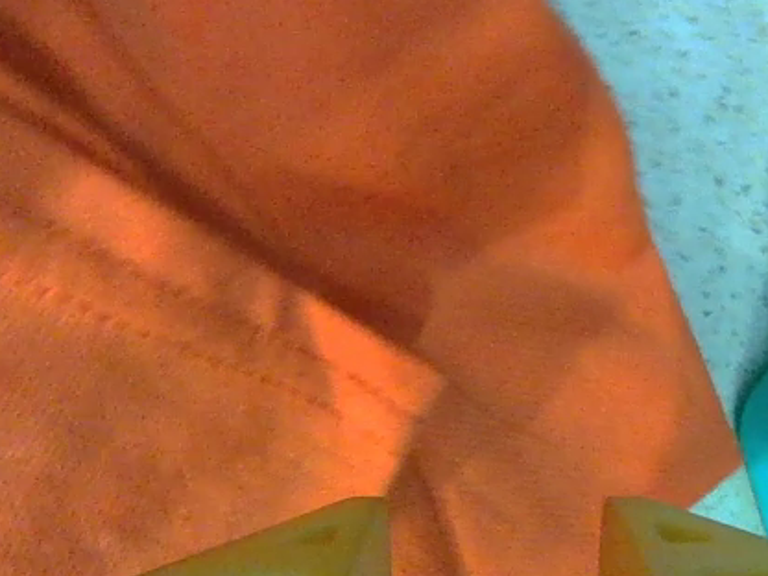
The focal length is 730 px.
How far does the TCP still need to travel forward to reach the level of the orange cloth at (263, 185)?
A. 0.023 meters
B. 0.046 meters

B. 0.046 meters

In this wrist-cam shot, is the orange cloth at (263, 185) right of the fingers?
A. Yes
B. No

B. No

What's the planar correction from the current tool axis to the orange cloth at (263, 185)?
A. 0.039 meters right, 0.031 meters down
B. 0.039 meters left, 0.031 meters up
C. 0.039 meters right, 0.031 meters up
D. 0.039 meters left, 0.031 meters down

B. 0.039 meters left, 0.031 meters up

